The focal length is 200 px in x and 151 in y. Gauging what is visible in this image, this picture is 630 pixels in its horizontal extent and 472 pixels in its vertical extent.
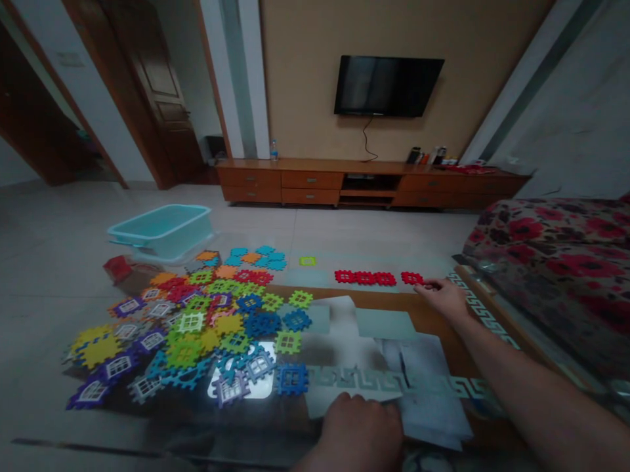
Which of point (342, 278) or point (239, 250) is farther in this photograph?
point (239, 250)

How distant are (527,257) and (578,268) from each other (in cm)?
14.0

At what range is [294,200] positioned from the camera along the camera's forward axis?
1834 millimetres

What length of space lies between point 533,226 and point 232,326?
1205mm

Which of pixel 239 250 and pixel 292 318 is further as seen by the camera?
pixel 239 250

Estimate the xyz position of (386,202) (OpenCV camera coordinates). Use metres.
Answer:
(0.680, -0.420, 1.985)

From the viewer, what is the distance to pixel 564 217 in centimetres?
88.3

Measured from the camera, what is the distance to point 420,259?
1.57m

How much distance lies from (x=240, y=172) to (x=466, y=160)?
6.685ft

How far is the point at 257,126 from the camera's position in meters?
1.65

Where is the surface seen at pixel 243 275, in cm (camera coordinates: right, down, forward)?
(-20.0, 14.3, 55.4)

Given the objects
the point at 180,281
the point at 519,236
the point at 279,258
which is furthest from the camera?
the point at 519,236

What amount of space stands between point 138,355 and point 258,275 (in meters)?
0.29

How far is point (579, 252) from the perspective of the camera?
31.05 inches

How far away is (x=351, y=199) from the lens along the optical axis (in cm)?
190.7

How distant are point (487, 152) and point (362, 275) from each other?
2188 mm

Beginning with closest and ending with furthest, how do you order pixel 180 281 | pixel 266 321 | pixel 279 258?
pixel 266 321
pixel 180 281
pixel 279 258

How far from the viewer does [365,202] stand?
194.5cm

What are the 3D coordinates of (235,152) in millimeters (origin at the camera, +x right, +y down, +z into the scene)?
(-738, -1019, 1848)

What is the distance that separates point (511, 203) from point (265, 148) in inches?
71.14

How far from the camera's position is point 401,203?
1924 mm

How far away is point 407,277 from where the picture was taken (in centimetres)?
56.4
